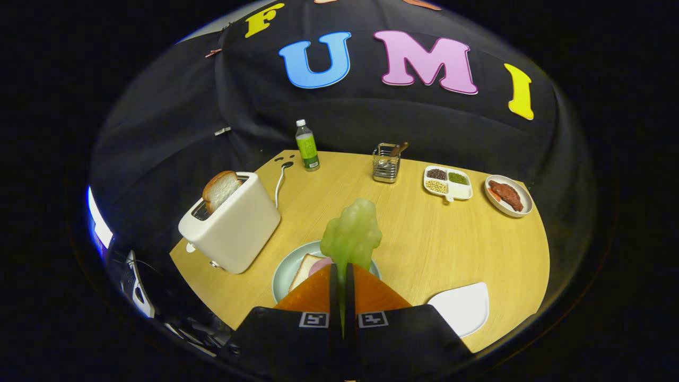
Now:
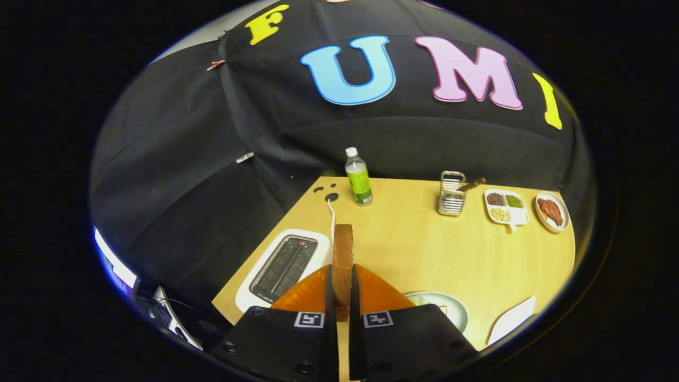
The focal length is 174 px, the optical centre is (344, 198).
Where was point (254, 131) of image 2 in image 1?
[234, 109]
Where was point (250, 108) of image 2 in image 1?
[233, 89]
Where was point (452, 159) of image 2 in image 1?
[398, 137]
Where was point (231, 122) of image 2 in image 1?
[216, 100]
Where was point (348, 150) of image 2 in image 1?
[298, 122]
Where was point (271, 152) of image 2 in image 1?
[246, 127]
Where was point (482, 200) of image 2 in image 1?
[422, 173]
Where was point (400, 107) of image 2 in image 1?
[354, 91]
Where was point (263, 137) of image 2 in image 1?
[241, 114]
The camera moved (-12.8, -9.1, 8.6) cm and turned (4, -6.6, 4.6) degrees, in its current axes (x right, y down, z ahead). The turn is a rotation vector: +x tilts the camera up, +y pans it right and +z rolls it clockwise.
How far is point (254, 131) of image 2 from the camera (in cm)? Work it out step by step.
In image 1: (234, 109)
Lens distortion: too large to triangulate
Depth by eye ≈ 74.0 cm
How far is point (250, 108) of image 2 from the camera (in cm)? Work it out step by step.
In image 1: (233, 89)
Lens distortion: too large to triangulate
Depth by eye ≈ 67.0 cm
